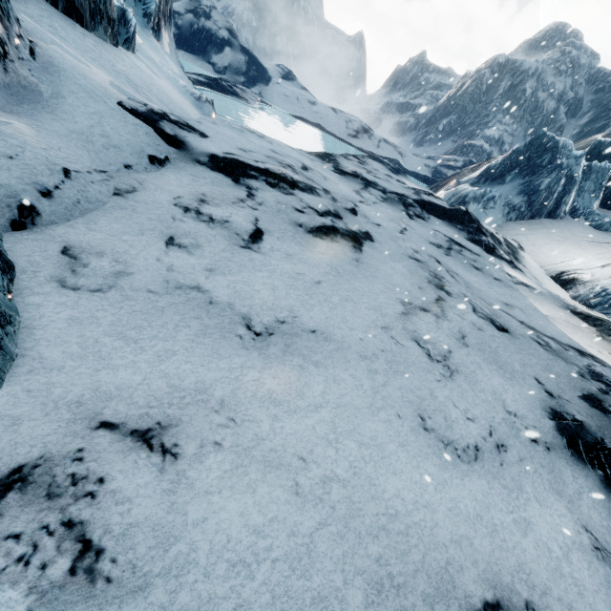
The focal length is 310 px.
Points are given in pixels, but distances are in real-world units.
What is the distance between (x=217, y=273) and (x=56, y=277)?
1.79m

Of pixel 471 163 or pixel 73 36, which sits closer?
pixel 73 36

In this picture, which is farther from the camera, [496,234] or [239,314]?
[496,234]

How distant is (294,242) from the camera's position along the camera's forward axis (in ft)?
20.5

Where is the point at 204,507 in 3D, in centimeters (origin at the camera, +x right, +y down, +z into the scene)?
(-71, 142, 215)

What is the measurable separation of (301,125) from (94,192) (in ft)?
111

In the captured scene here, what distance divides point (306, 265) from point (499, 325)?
15.6 ft

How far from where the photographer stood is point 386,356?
452 cm

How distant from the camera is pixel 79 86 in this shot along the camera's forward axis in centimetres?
613

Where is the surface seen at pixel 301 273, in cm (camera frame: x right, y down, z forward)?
(-8, -57, 541)

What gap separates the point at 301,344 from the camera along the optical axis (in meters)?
4.01

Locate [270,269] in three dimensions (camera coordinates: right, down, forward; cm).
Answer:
(-58, -59, 506)

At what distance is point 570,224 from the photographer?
22.0 m

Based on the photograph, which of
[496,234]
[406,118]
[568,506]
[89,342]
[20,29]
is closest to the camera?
[89,342]

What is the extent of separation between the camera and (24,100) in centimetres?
505

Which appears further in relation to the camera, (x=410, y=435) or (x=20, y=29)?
(x=20, y=29)

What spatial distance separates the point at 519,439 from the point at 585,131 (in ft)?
252

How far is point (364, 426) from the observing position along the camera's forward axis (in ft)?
11.2

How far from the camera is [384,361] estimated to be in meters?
4.42

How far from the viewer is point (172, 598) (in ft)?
5.65

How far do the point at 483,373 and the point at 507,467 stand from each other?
1758 millimetres

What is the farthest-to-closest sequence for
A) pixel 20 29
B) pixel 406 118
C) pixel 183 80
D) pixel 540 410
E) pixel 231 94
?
1. pixel 406 118
2. pixel 231 94
3. pixel 183 80
4. pixel 20 29
5. pixel 540 410

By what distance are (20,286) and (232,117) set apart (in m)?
19.3
